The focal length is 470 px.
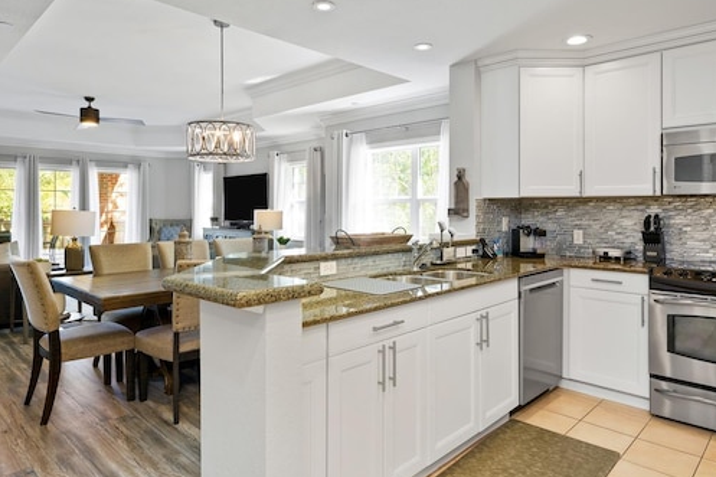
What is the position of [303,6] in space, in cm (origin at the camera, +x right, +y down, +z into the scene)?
(-30, -129, 255)

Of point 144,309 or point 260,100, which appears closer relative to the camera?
point 144,309

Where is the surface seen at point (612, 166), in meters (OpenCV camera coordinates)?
(1.83, -0.52, 3.30)

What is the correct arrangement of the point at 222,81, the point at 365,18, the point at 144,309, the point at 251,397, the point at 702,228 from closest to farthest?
the point at 251,397 < the point at 365,18 < the point at 702,228 < the point at 144,309 < the point at 222,81

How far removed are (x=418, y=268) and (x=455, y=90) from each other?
1.56m

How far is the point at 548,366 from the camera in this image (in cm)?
320

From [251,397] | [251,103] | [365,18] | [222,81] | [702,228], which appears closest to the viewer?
[251,397]

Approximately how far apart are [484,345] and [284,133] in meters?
4.61

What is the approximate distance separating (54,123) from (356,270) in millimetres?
6969

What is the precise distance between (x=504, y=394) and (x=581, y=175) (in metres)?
1.73

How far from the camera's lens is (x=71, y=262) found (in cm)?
525

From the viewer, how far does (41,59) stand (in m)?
4.46

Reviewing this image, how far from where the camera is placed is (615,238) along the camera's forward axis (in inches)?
142

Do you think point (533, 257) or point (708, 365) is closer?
point (708, 365)

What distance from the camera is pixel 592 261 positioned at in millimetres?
3466

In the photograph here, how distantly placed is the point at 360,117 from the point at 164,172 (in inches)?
221

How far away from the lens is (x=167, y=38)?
3876 mm

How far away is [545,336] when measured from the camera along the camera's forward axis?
3.14 meters

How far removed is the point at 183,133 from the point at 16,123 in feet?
7.84

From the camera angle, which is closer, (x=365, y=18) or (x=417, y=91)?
(x=365, y=18)

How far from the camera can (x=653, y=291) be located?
115 inches

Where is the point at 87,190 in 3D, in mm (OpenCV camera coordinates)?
(-4914, -876, 8532)

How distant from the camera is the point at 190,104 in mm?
6337
